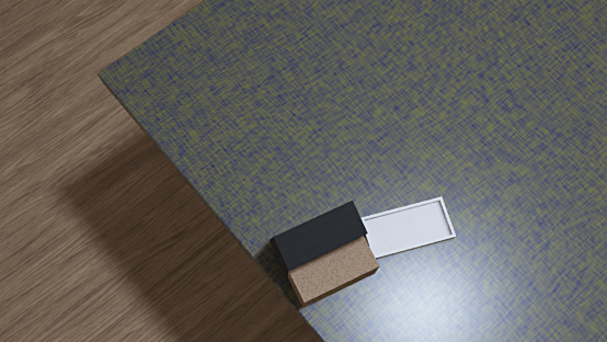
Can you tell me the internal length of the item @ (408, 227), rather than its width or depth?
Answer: 11.7 centimetres
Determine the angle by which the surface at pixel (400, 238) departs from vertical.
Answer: 90°
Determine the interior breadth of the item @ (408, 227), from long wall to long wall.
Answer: 5.5 centimetres
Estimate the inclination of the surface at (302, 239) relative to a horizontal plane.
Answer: 14°
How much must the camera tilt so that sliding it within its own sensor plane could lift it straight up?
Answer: 68°
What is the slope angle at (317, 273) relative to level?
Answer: 0°
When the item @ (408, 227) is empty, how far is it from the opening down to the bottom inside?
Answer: 0.8 centimetres
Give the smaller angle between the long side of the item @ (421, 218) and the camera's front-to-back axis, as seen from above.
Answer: 71°
